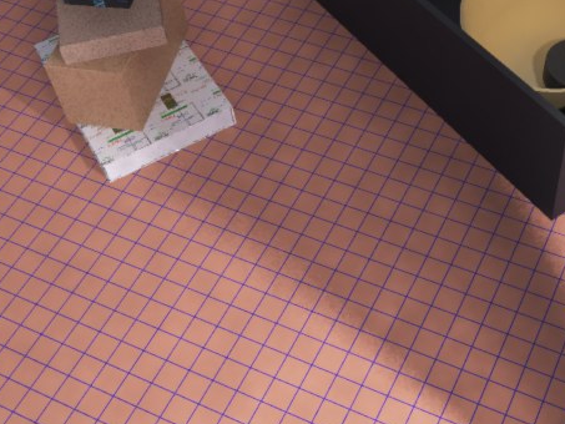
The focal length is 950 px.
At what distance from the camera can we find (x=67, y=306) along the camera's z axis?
81.3cm

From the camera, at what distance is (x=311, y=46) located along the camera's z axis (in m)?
0.97

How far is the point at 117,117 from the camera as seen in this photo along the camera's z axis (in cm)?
88.2

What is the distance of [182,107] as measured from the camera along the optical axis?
2.965 ft

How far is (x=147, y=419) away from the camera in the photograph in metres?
0.74

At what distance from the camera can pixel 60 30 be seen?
0.84 meters

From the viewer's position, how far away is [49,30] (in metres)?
1.03

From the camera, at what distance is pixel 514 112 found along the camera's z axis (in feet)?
2.52

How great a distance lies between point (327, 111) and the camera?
2.993 feet
